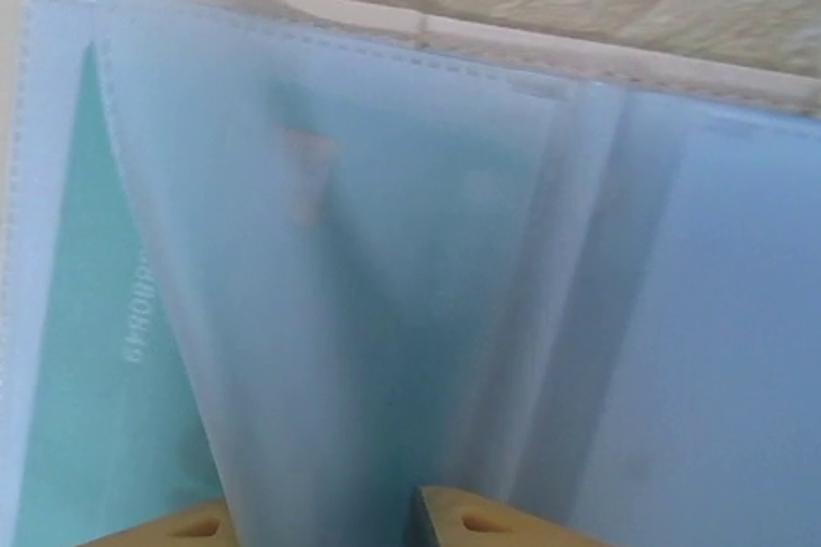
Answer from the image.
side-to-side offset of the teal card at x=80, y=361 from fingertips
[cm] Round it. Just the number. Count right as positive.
-4

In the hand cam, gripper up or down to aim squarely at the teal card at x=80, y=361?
up

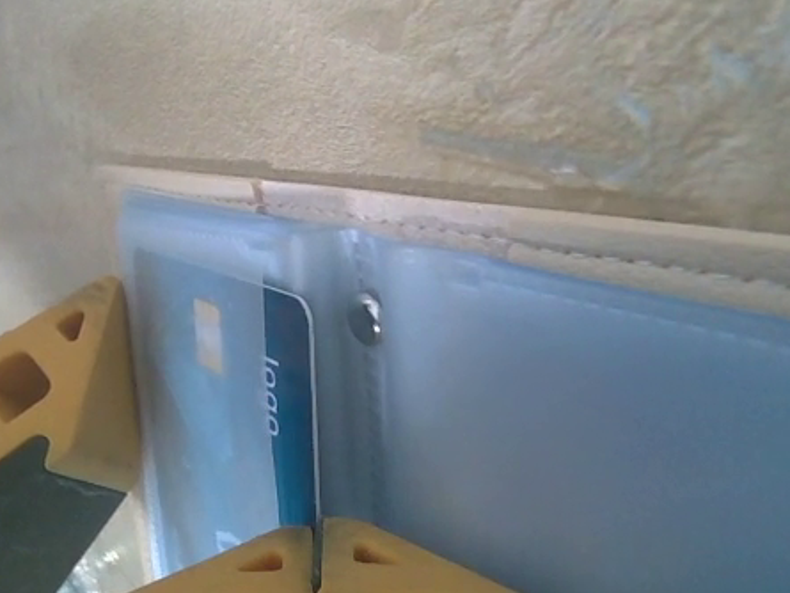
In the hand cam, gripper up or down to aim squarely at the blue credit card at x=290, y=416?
up

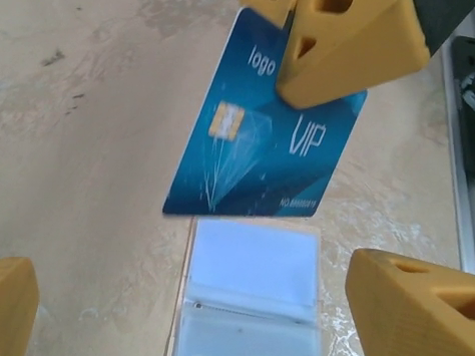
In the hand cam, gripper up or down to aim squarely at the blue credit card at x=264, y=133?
up

